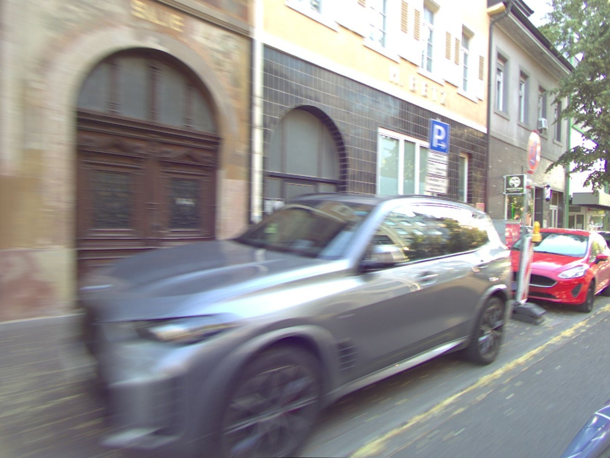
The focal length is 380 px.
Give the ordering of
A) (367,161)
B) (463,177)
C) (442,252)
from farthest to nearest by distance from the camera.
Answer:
(463,177) → (367,161) → (442,252)

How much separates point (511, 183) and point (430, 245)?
1306cm

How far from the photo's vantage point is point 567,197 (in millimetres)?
19943

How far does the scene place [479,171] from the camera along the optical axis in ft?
43.0

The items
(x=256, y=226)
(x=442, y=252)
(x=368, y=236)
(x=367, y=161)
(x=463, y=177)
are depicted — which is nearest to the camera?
(x=368, y=236)

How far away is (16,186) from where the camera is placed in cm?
467

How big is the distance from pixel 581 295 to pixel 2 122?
9.16m

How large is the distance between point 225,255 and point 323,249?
743 mm

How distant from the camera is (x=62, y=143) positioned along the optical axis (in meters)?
4.97

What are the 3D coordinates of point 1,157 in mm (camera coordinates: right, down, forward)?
(-3669, -837, 4557)

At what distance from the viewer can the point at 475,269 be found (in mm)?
3836

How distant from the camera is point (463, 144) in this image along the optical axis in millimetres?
12298

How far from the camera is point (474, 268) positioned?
3.83 m

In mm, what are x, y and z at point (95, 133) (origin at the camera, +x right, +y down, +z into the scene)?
(-3033, -1332, 5450)

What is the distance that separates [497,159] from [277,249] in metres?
13.5

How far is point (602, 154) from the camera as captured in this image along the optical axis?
14.0m

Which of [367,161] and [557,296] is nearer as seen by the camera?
[557,296]

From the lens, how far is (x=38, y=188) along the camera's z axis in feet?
15.8

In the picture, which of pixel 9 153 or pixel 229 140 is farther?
pixel 229 140

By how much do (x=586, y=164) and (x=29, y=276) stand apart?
16.6 m

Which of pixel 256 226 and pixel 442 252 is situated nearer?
pixel 442 252

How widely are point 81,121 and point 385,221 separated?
15.2 feet

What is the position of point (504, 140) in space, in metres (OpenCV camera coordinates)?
(7.66, -3.26, 14.50)
